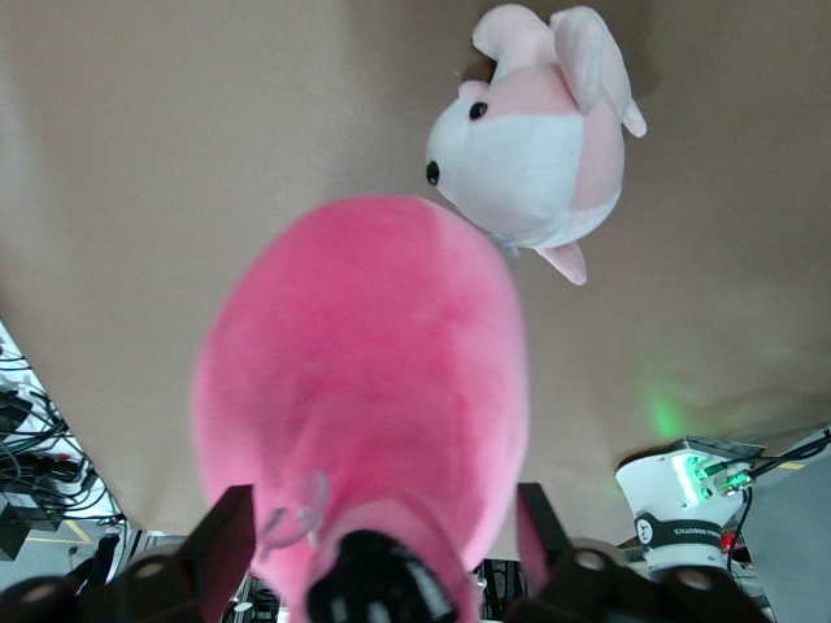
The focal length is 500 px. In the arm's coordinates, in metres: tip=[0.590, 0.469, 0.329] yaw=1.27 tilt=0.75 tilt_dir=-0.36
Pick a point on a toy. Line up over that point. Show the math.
Toy: at (370, 390)
Going straight down, the gripper lands at: (419, 63)
Offset right in the image ≈ -0.007 m
Offset up in the image ≈ 0.010 m, ignoring height (the point only appears below the landing spot because of the viewpoint)
Image right, in the arm's axes = (cos(yaw), sin(yaw)) = (cos(1.27), sin(1.27)) = (0.296, 0.955)
Image up, in the arm's axes = (-sin(yaw), cos(yaw)) = (-0.955, 0.296)
Move = offset right * image right + offset up * image up = -0.007 * (0.296, 0.955) + 0.010 * (-0.955, 0.296) = (-0.012, -0.004) m
Goal = tip + move = (0.590, 0.469) + (-0.012, -0.004) = (0.578, 0.465) m
Distance to move = sqrt((-0.012)^2 + (-0.004)^2) = 0.013 m
Already lined up (within 0.02 m)? 0.013 < 0.02, so yes
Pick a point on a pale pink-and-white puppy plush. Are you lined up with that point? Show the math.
Pale pink-and-white puppy plush: at (540, 144)
Going straight down, the gripper lands at: (419, 63)
Offset right in the image ≈ 0.065 m
Offset up in the image ≈ 0.032 m, ignoring height (the point only appears below the landing spot because of the viewpoint)
Image right, in the arm's axes = (cos(yaw), sin(yaw)) = (cos(1.27), sin(1.27)) = (0.296, 0.955)
Image up, in the arm's axes = (-sin(yaw), cos(yaw)) = (-0.955, 0.296)
Move = offset right * image right + offset up * image up = 0.065 * (0.296, 0.955) + 0.032 * (-0.955, 0.296) = (-0.011, 0.072) m
Goal = tip + move = (0.590, 0.469) + (-0.011, 0.072) = (0.579, 0.541) m
Distance to move = sqrt((-0.011)^2 + 0.072^2) = 0.073 m
Lined up (within 0.02 m)? 0.073 >= 0.02, so no
